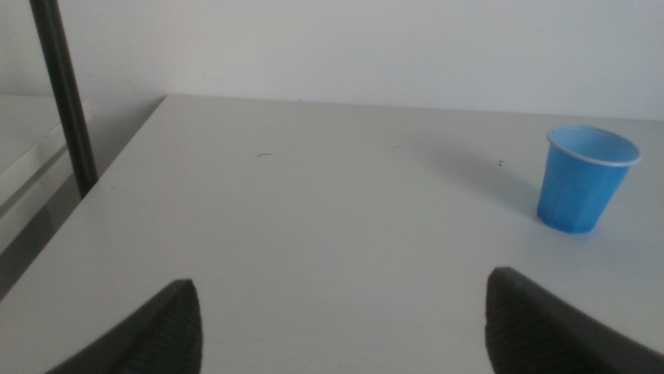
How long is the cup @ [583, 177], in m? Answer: 0.093m
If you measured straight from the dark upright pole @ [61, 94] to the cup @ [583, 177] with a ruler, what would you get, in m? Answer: 0.425m
